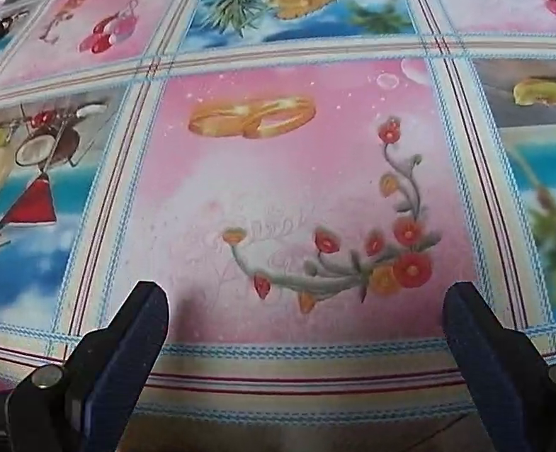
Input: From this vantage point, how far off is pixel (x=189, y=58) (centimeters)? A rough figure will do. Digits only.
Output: 21
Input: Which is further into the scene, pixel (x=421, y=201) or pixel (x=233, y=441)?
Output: pixel (x=421, y=201)
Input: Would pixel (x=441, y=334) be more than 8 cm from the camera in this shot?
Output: Yes.
